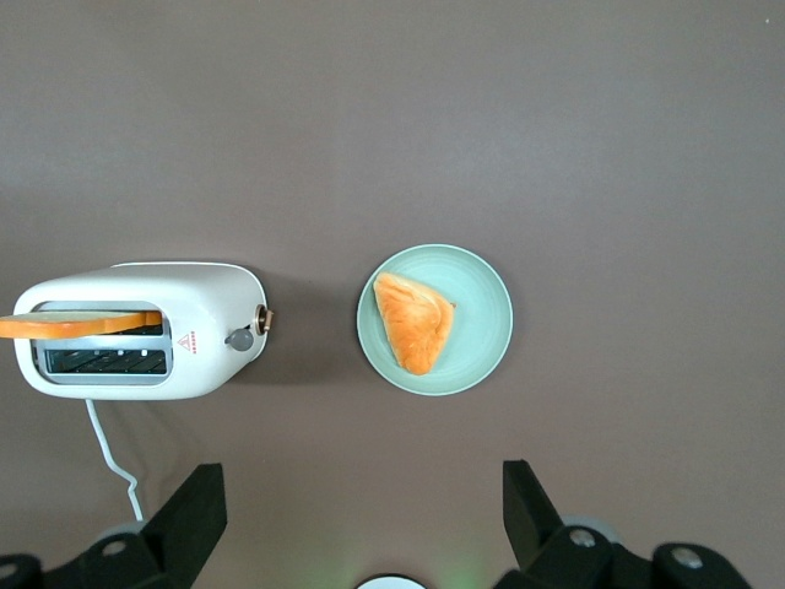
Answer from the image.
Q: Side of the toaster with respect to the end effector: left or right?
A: Left
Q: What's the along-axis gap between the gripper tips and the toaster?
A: 32.0cm
